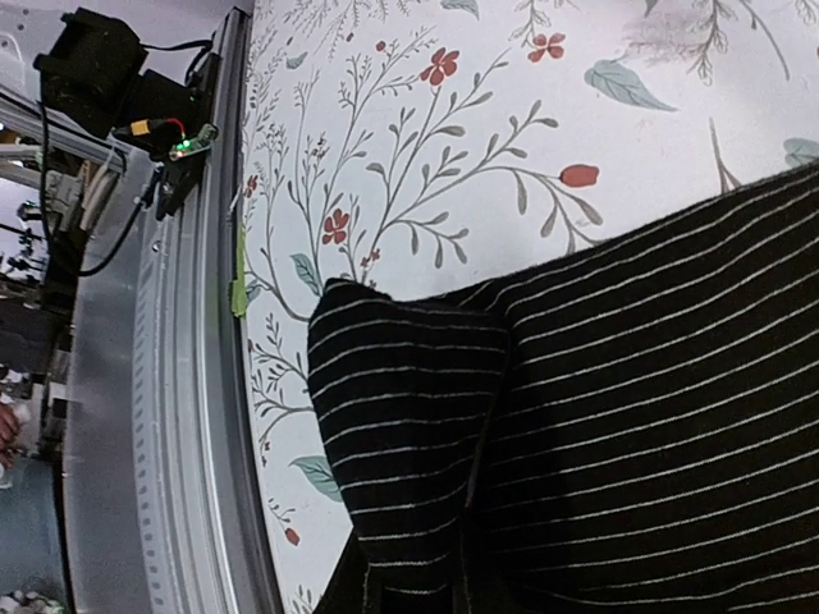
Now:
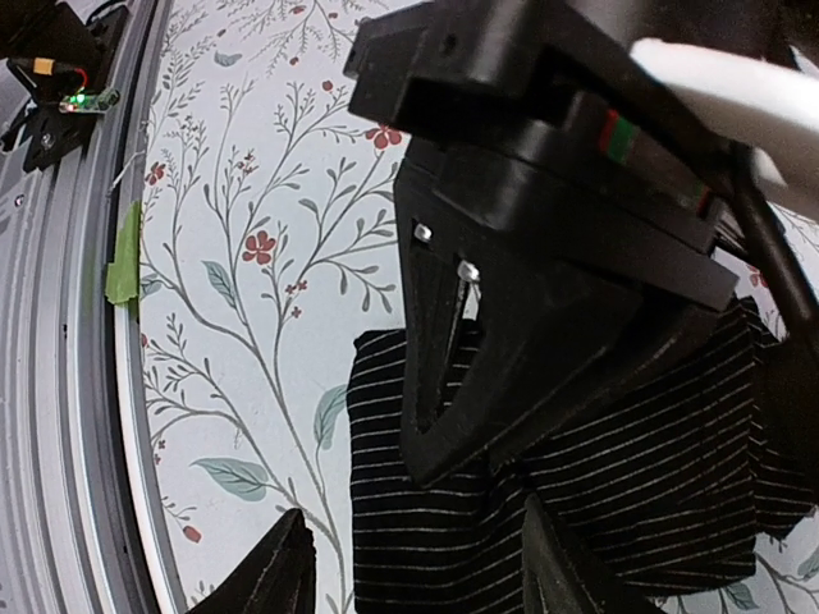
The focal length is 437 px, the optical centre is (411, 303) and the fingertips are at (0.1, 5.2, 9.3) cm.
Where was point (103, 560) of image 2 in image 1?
[228, 560]
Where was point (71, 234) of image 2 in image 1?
[196, 263]
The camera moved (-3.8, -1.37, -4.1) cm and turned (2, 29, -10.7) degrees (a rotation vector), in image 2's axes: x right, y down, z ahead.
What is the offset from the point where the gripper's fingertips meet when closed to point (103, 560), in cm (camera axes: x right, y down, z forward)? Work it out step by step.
Same point in image 1: (228, 560)
Lens distortion: too large to triangulate
Depth ≈ 13.7 cm
Right of the camera ≈ -13.7 cm
Down from the camera ≈ 11.4 cm
Offset = (right, down, depth) - fingertips = (-13.7, 11.4, 13.7) - (0.1, 5.2, 9.3) = (-13.8, 6.2, 4.4) cm
Between the fingers? no
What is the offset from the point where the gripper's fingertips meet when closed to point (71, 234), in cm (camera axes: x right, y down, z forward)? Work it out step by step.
Same point in image 1: (196, 263)
Lens distortion: too large to triangulate
Depth ≈ 20.2 cm
Right of the camera ≈ -20.1 cm
Down from the camera ≈ -4.1 cm
Offset = (right, down, depth) - fingertips = (-20.1, -4.1, 20.2) - (0.1, 5.2, 9.3) = (-20.2, -9.3, 10.9) cm
Between the fingers? no
